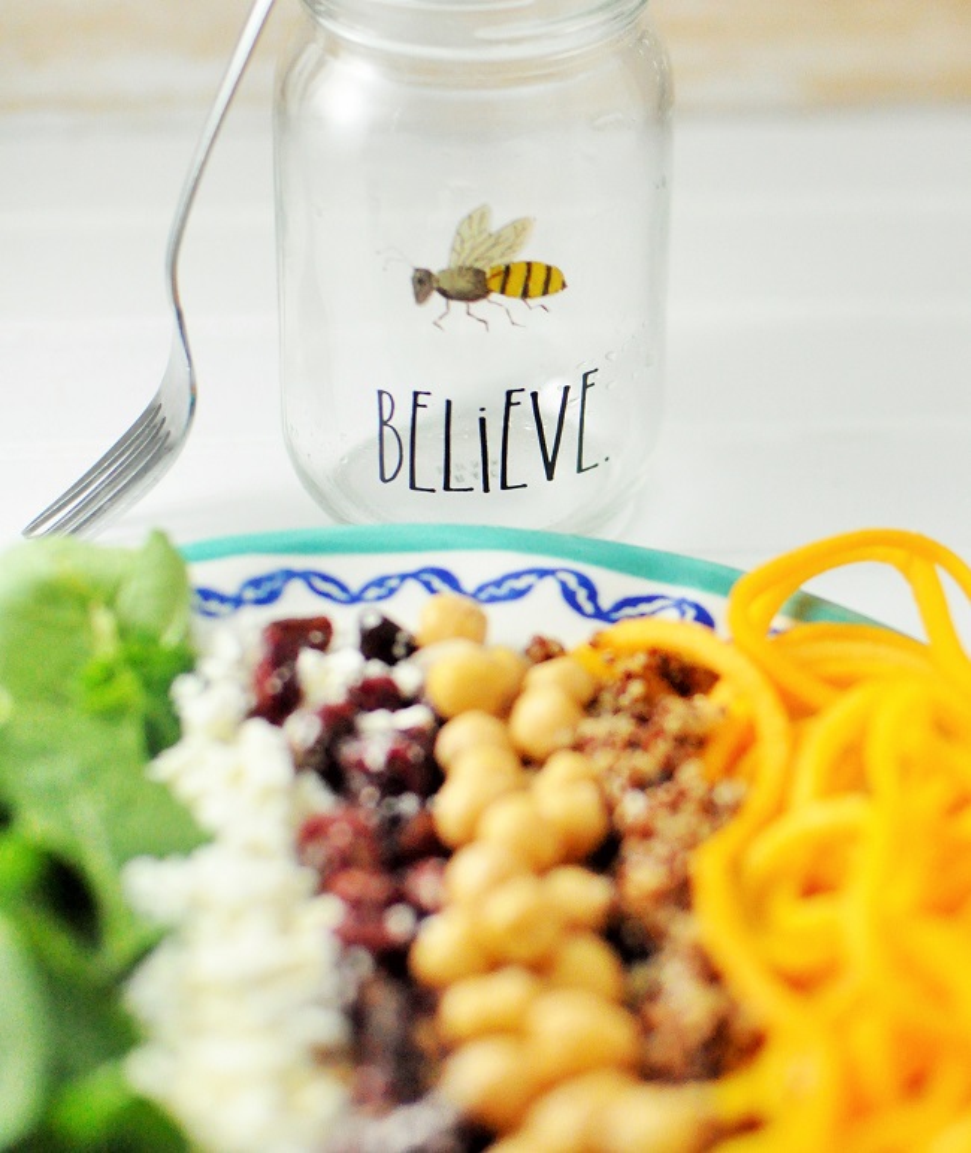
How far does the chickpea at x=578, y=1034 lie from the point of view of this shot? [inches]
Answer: 10.1 inches.
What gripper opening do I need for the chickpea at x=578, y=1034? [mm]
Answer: 11 millimeters.
